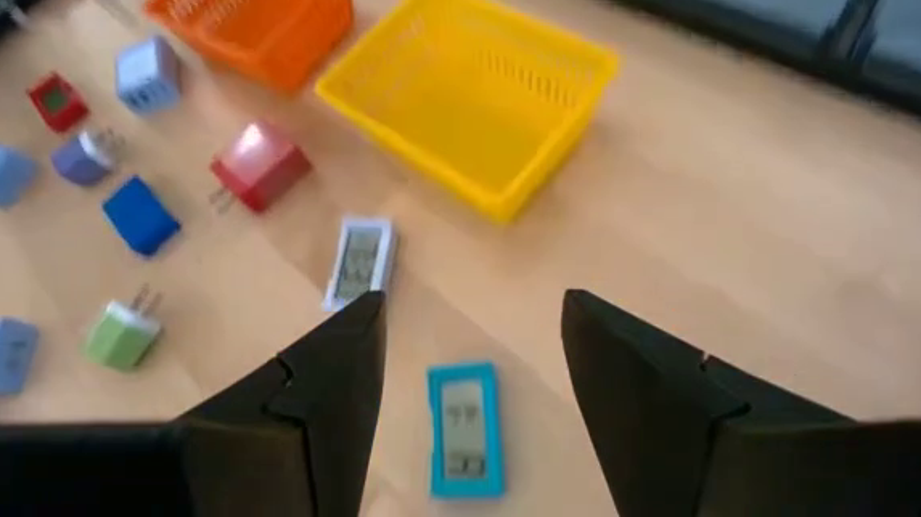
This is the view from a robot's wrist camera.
Prompt: Which way would a fan aimed from the teal block located at (460, 424) at the red block located at (256, 164) push the air, right or left as seen by the camera?
Response: Left

Prompt: Which way should the wrist shift in the image, left or right, to go from hovering above the teal block located at (460, 424) to hovering above the blue block located at (137, 215)?
Response: Left

Prompt: Cutting away the image from the top down, is the white block located at (354, 260) gone before the red block located at (256, 164)?
Response: No

Prompt: The red block located at (256, 164) lands on which side, left or right, if the image is flipped side-to-side?
Response: Right

Prompt: Which way, right or left, should you tell someone standing behind the camera and facing the same way to turn so the blue block located at (137, 215) is straight ahead?
Response: Left

